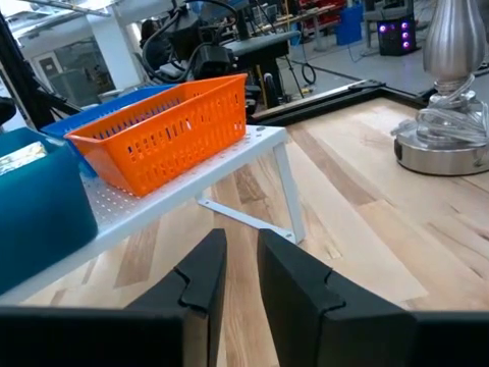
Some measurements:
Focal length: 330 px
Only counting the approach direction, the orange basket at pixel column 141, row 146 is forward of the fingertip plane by 6.0 in.
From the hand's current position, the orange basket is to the left.
